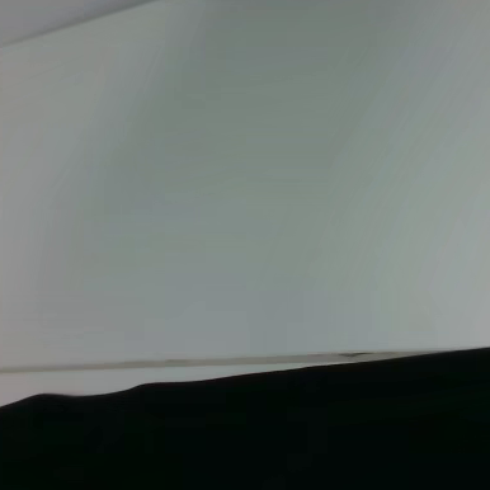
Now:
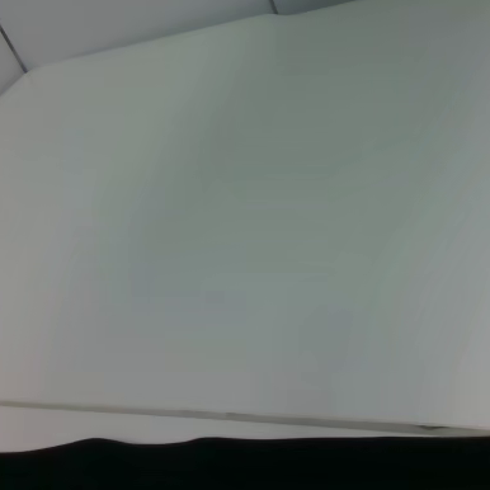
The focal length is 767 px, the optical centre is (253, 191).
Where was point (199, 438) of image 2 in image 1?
[140, 385]
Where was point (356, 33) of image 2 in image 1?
out of view
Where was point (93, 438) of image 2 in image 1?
[40, 394]
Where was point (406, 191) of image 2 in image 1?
[335, 143]
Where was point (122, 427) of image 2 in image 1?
[68, 382]
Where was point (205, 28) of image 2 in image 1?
[146, 4]
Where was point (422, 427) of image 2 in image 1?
[344, 354]
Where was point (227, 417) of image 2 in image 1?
[167, 363]
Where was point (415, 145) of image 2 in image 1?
[343, 100]
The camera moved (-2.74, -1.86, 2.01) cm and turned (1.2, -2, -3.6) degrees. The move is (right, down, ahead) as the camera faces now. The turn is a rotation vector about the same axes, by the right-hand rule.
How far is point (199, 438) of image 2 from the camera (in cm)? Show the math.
Same point in image 1: (140, 385)
Lens distortion: small
With the camera's turn undone = (140, 385) rotated by (-1.2, 2, 3.6) degrees = (154, 395)
Shift in x = 154 − 199 = -45 px
Pixels from centre = 154 − 253 = -99 px
Depth = (focal length × move right − pixels from centre × move ahead) ÷ shift = (767 × (-2.74) − (-99) × 2.01) ÷ (-45) = (-2101.58 − (-198.99)) ÷ (-45) = -1902.59 ÷ (-45) = 42.3 cm
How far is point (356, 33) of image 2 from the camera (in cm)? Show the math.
Same point in image 1: out of view, so can't triangulate
Depth by eye ≈ 82.3 cm
